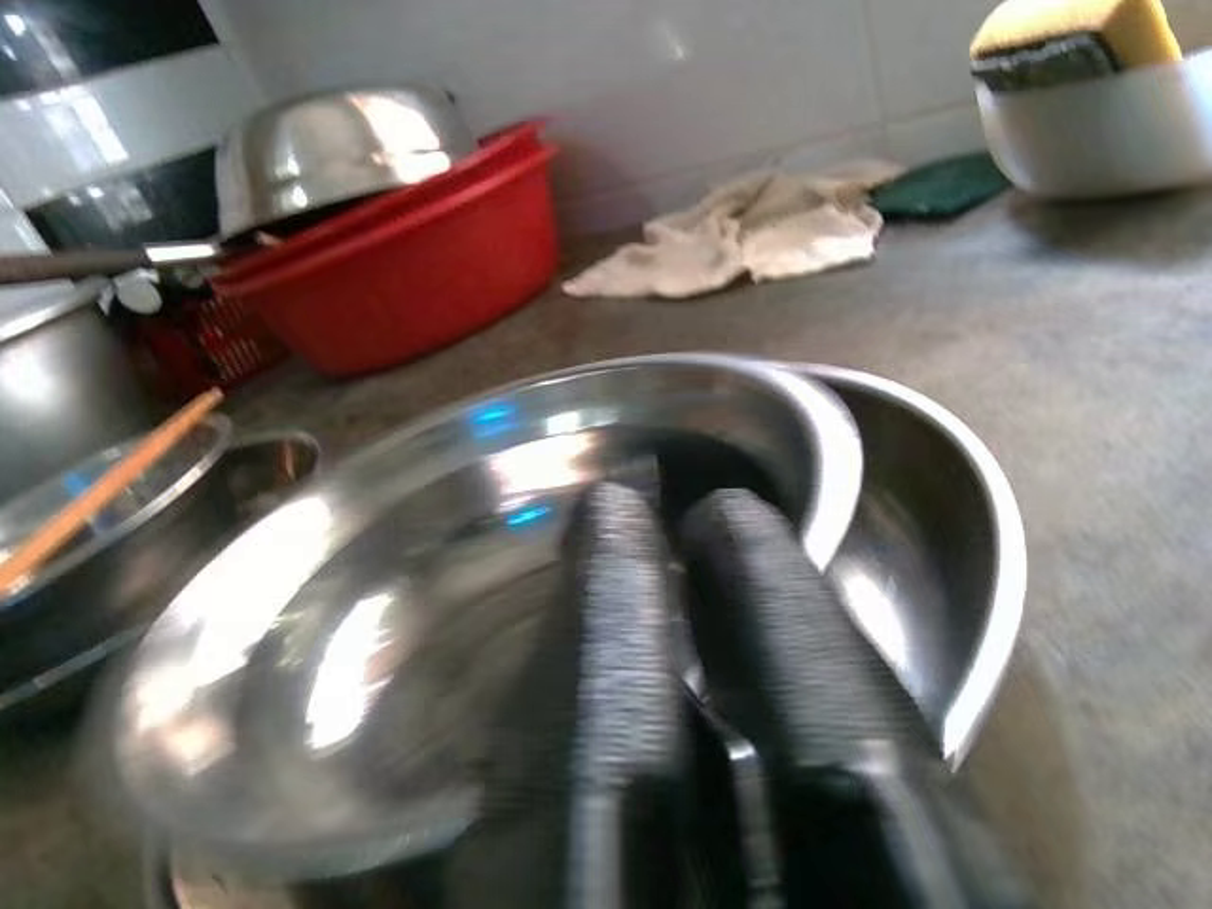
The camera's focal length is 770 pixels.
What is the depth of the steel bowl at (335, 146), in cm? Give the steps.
True span ≈ 17.0 cm
Opposite edges: (217, 182), (455, 110)
Span in pixels = √((455 − 217)² + (182 − 110)²) = 249 px
Distance = focal length × true span / span in pixels = 770 × 17.0 / 249 = 52.6 cm
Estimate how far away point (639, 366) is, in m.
0.204
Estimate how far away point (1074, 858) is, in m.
0.113
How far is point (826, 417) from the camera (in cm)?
15.5
